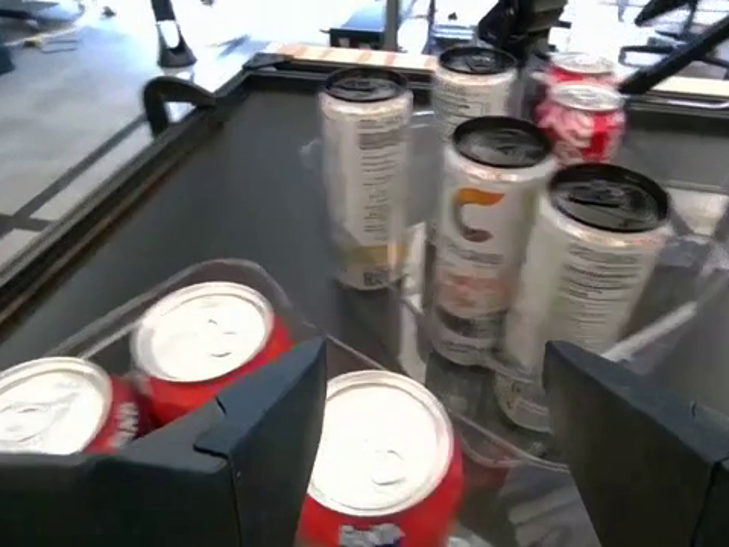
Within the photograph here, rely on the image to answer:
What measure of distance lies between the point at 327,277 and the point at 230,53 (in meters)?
3.310

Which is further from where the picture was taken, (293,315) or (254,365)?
(293,315)

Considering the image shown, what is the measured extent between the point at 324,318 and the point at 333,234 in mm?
65

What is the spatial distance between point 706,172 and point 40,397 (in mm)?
623

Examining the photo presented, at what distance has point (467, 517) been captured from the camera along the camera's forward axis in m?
0.267

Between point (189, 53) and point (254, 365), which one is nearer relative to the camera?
point (254, 365)

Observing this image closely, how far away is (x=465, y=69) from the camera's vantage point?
329mm

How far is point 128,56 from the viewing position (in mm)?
3559

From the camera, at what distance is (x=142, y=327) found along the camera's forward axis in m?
0.212

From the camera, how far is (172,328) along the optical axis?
21.0cm

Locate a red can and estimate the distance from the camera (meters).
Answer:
[375,458], 0.161 meters

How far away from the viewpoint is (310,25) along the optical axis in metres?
3.455

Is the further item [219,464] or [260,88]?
[260,88]

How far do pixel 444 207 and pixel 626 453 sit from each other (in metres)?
0.210

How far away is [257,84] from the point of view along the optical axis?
736 millimetres

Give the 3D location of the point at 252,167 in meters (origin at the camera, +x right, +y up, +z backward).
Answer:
(-0.124, 0.119, -0.562)

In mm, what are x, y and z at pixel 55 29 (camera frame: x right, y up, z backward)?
(-2365, 1871, -3897)

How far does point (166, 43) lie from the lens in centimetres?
330.5
